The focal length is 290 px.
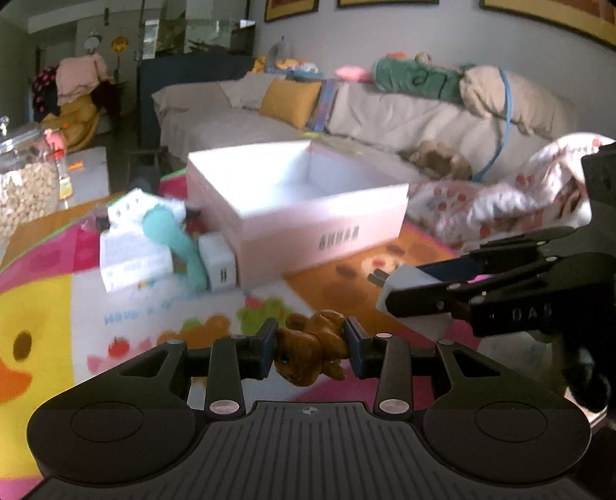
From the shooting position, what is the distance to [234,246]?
229mm

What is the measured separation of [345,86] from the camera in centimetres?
119.9

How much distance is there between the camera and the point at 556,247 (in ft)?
0.475

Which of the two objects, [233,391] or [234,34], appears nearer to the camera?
[233,391]

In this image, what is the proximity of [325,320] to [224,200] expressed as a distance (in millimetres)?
142

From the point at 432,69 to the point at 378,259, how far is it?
38.63 inches

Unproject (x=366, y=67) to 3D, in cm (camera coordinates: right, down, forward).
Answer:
(31.4, -102.6, 131.9)

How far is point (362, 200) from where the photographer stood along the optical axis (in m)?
0.271

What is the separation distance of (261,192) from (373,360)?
0.345m

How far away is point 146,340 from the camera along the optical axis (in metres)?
0.180

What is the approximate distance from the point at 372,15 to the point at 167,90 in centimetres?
150.3

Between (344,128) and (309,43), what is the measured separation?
0.914m

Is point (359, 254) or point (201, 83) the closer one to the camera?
point (359, 254)

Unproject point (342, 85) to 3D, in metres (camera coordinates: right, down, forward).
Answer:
(0.158, -0.805, 1.208)

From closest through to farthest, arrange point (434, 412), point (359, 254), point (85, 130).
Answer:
1. point (434, 412)
2. point (359, 254)
3. point (85, 130)

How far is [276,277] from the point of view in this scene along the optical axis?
25.5 centimetres

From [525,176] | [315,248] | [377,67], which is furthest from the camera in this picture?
[377,67]

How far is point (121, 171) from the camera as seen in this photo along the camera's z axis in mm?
1792

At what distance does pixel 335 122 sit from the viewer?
1288 millimetres

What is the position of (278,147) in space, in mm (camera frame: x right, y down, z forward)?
(-45, -156, 403)

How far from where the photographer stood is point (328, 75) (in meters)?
1.539

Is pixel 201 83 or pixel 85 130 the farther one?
pixel 201 83

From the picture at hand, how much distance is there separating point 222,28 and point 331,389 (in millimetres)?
2923
